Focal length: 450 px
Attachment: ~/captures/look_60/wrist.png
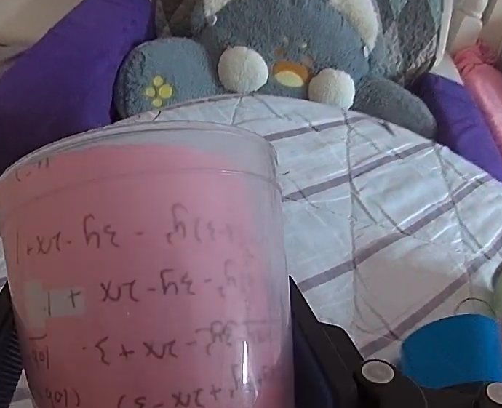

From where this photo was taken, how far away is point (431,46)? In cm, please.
That's 96.0 cm.
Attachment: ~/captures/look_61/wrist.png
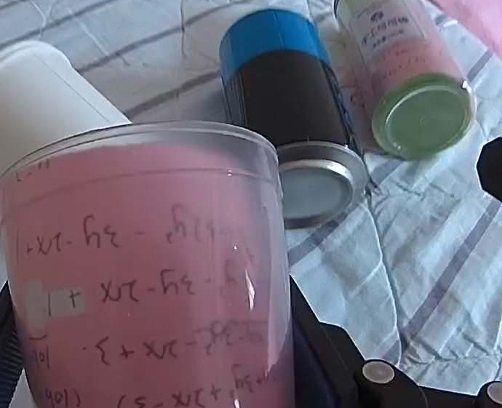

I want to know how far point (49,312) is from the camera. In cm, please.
About 7.5 cm from the camera.
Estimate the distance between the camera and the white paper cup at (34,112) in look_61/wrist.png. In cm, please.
Looks like 17.7 cm.
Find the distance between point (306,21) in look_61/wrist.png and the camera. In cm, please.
25.0 cm or so.
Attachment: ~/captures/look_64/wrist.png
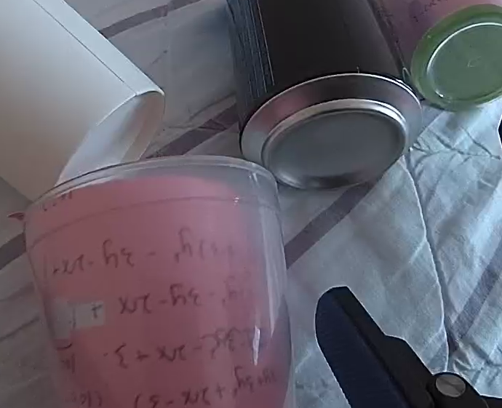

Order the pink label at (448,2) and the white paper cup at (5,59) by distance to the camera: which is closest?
The white paper cup is in front.
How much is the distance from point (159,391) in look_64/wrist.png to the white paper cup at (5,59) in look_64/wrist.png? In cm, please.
Around 9.9 cm.
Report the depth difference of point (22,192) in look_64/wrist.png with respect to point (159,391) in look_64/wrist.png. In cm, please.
3.9 cm farther.
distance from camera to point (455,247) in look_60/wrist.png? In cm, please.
About 35.6 cm from the camera.
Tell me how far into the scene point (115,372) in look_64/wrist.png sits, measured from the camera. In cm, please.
Point (115,372) in look_64/wrist.png sits about 8.4 cm away.
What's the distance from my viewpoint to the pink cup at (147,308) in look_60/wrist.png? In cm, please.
Roughly 7.5 cm from the viewpoint.
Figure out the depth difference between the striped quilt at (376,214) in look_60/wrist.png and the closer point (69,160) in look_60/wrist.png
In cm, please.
28.1 cm farther.
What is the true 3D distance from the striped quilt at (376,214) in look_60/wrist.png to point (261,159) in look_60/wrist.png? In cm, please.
About 28.0 cm apart.
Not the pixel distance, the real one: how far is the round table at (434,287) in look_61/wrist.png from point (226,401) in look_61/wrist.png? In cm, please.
17.4 cm or so.
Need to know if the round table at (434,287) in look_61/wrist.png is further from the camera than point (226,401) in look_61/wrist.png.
Yep.
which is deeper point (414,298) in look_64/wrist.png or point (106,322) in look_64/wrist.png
It would be point (414,298) in look_64/wrist.png.
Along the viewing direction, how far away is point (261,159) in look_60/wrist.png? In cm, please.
Depth: 9.9 cm.
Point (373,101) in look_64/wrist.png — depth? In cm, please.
I'd estimate 13.1 cm.
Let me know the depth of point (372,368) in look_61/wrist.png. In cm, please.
Around 8.6 cm.
